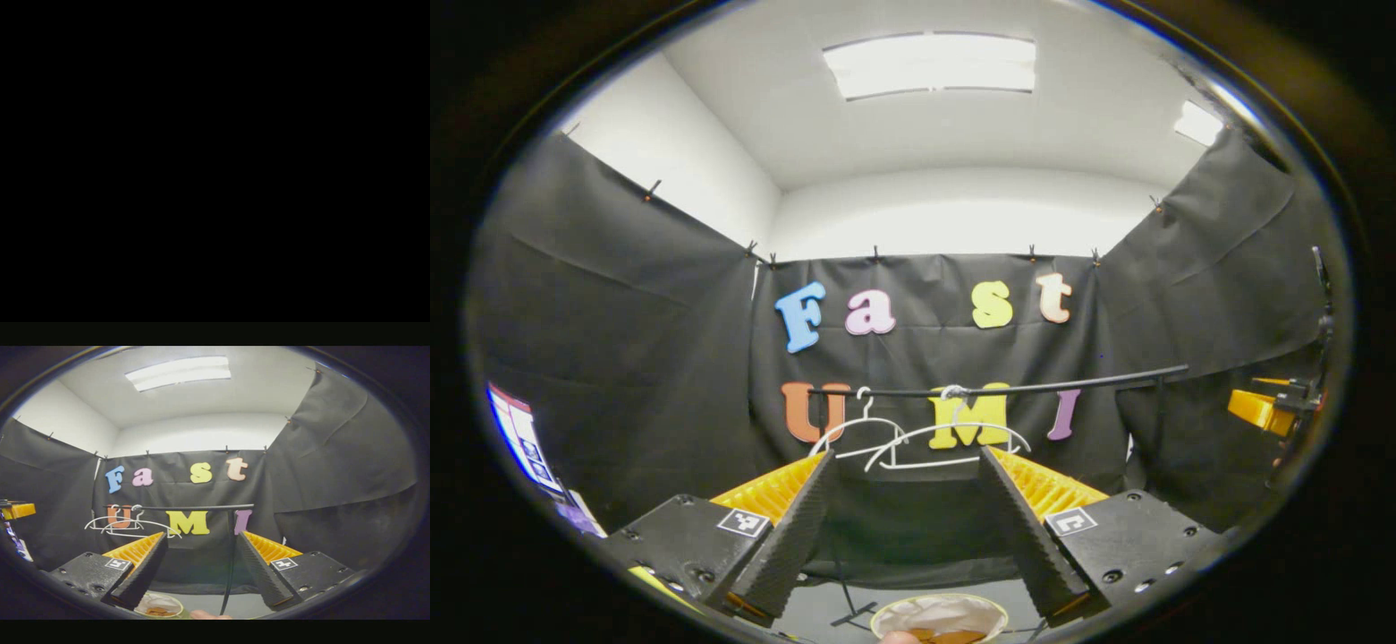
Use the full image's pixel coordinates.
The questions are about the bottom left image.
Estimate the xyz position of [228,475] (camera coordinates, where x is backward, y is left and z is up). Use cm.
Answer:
(-125.6, -13.1, 7.8)

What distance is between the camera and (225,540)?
104.7 cm

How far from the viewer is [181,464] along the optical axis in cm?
120.2

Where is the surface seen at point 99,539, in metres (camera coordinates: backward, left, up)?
(-0.738, 1.019, -0.545)

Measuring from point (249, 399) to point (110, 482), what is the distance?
2096mm

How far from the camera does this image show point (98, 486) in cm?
87.3

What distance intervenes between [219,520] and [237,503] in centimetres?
22.5

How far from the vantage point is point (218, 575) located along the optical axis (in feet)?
3.18

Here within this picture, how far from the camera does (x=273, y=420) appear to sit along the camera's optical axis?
1.69 meters

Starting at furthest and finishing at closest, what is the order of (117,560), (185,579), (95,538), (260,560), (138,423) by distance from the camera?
(138,423) → (185,579) → (95,538) → (260,560) → (117,560)

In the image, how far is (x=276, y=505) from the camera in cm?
109.7

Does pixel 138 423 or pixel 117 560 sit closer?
pixel 117 560

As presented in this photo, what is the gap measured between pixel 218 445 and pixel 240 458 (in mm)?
316

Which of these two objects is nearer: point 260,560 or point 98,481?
point 260,560

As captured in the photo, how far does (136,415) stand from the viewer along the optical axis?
5.334 feet

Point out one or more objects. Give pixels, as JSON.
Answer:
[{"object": "hamper", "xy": [172, 601]}, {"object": "rail", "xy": [192, 507]}]

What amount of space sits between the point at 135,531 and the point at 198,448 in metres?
1.16

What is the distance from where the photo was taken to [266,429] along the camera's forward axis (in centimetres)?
159.5
